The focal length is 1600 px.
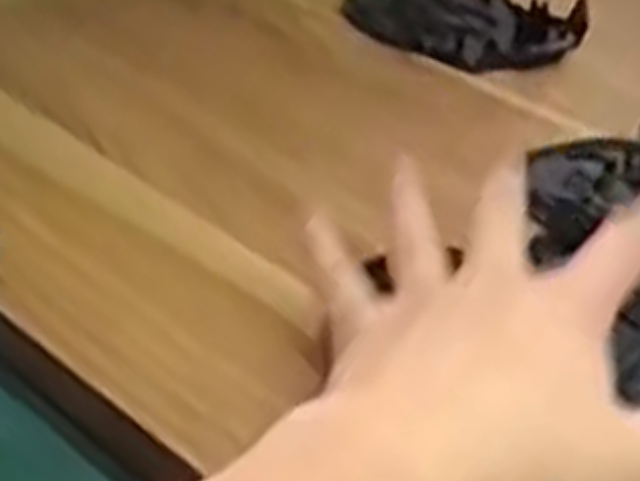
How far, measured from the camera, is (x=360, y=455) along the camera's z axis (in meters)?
0.40

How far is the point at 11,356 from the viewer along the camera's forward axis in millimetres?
560

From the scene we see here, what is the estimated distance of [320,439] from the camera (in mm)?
402

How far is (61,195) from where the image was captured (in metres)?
0.55

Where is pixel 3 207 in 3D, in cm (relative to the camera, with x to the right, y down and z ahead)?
(-10.8, -1.1, 54.0)

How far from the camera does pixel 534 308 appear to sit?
0.47 meters

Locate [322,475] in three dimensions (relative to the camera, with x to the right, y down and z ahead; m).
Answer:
(0.000, 0.057, 0.389)

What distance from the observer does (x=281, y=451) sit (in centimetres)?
40.6

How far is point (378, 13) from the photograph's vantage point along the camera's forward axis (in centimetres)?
78.6

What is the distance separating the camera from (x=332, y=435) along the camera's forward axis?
1.324ft

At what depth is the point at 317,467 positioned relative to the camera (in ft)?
1.29
